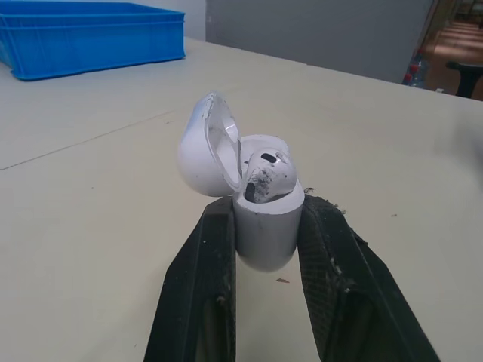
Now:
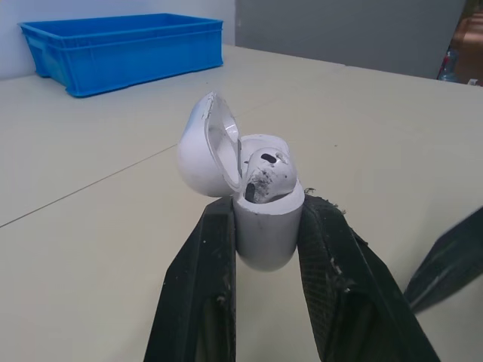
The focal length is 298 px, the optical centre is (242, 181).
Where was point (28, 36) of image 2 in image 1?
out of view
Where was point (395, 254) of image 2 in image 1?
hidden
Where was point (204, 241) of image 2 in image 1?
on the gripper
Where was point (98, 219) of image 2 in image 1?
[7, 198]
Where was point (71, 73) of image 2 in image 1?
[15, 54]
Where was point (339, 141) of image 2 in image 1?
[280, 133]
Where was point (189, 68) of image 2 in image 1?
[149, 58]
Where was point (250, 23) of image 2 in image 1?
[221, 19]
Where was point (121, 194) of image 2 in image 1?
[40, 175]
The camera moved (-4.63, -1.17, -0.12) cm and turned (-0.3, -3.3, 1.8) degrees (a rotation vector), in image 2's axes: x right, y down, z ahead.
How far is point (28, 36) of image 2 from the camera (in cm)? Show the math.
Match in image 1: out of view, so can't triangulate
Depth by eye ≈ 47.4 cm
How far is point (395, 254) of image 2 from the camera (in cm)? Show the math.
Match in image 1: hidden, so can't triangulate
Depth by eye ≈ 17.6 cm
